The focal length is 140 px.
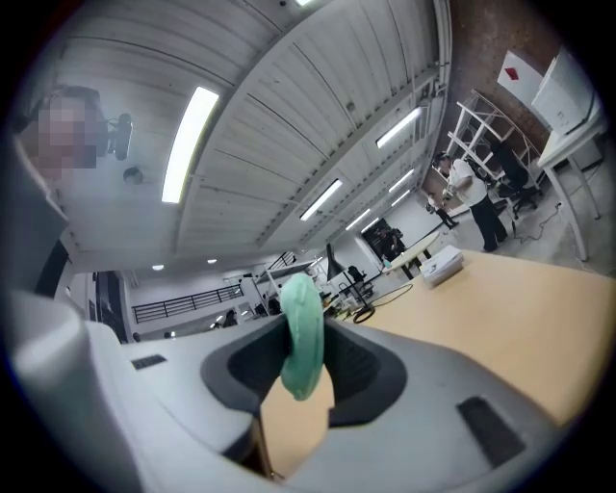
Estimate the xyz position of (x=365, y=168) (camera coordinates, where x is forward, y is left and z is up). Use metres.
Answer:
(3.526, -1.583, 2.085)

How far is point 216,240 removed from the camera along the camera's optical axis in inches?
113.98

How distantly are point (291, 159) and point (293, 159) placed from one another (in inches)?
1.53

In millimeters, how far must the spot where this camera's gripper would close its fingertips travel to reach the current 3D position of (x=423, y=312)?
580

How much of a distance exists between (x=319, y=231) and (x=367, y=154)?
9.170 feet

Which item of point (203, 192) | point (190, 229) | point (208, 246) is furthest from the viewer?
point (208, 246)

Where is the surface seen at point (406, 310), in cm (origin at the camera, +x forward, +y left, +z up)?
(53.1, -43.7, -29.0)

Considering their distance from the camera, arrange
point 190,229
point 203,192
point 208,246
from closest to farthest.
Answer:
1. point 203,192
2. point 190,229
3. point 208,246

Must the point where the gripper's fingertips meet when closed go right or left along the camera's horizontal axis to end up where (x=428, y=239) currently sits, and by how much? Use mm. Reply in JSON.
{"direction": "right", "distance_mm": 1754}

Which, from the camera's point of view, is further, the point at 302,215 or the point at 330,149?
the point at 302,215

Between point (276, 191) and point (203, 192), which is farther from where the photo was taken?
point (276, 191)

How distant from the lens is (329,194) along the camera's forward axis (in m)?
2.990

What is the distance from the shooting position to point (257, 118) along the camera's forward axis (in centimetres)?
137.9

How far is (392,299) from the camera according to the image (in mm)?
752

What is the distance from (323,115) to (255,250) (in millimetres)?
3357

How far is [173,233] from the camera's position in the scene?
2012 millimetres

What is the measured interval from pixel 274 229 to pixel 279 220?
26.1 centimetres

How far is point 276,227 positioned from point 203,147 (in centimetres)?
238.2

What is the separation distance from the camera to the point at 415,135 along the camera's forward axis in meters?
2.885

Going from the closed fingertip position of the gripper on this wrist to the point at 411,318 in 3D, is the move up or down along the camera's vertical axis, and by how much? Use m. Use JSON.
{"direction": "down", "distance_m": 0.231}

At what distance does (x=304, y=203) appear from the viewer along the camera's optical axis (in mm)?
3566

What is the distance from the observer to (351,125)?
2103 millimetres

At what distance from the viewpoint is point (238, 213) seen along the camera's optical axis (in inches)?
103.11

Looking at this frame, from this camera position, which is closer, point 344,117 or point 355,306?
point 344,117

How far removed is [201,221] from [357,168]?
373.0cm

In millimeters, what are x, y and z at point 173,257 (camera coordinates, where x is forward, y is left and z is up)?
(2167, 2525, -247)

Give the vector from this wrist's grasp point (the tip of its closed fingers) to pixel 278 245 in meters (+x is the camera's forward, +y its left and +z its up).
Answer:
(4.384, 0.887, 0.036)
